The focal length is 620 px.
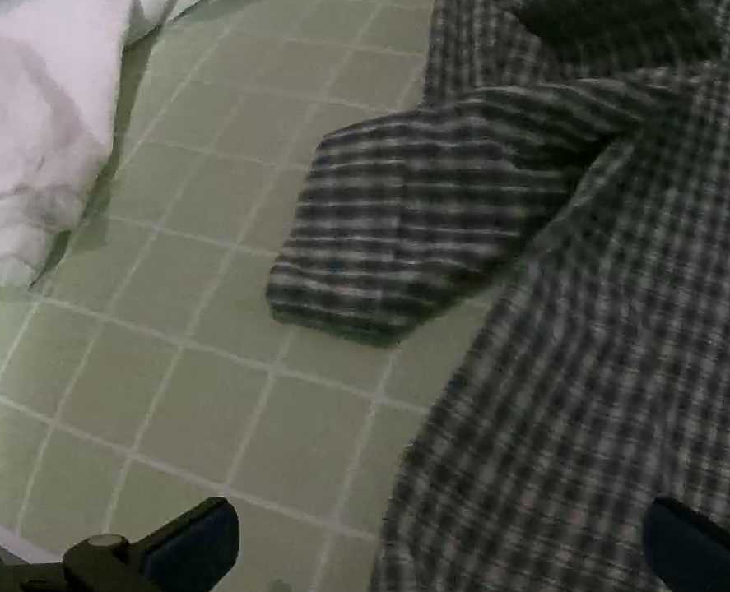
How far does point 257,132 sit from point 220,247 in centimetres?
7.0

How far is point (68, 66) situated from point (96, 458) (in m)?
0.215

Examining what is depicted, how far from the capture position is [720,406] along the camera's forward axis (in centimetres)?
20.8

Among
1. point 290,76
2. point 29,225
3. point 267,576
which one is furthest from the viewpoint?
point 290,76

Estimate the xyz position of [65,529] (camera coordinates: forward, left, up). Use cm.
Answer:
(20.1, 11.6, -8.4)

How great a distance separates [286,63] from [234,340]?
0.551 feet

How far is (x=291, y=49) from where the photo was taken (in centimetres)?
32.8

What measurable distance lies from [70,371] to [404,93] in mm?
208

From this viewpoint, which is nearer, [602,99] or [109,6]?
[602,99]

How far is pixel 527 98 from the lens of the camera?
0.782 feet

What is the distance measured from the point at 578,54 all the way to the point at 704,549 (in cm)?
26.0

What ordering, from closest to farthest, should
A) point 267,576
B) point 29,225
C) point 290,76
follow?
point 267,576
point 29,225
point 290,76

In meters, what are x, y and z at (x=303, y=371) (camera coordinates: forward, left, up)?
(0.228, 0.023, -0.028)

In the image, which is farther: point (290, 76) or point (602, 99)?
point (290, 76)

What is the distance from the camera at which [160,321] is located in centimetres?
24.3

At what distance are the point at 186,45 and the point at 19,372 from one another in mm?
204

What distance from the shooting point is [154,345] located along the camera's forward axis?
238 mm

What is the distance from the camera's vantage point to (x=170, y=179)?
0.915ft

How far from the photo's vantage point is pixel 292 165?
0.282 m

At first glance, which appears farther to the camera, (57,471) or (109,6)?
(109,6)

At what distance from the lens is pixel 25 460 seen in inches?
8.51

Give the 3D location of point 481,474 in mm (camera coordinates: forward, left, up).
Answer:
(201, -39, -61)

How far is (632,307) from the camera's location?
0.762 feet
